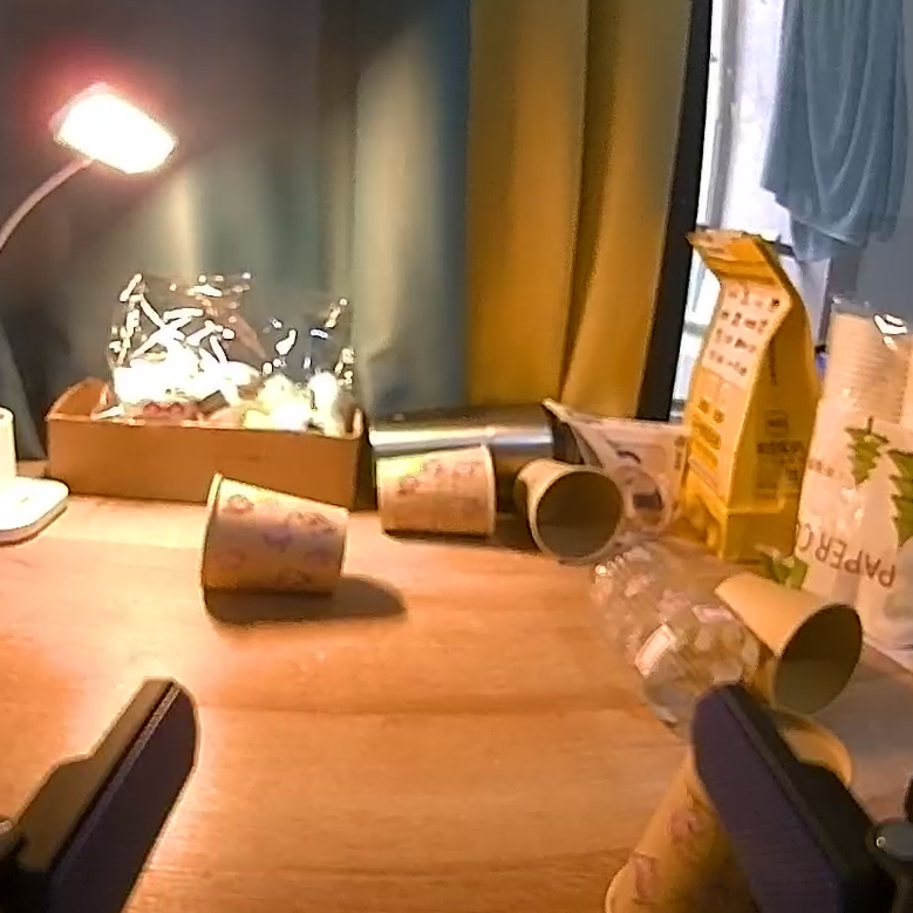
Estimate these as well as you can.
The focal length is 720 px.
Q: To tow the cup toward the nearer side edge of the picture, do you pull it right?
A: no
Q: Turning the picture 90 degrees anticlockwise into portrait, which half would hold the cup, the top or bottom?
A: bottom
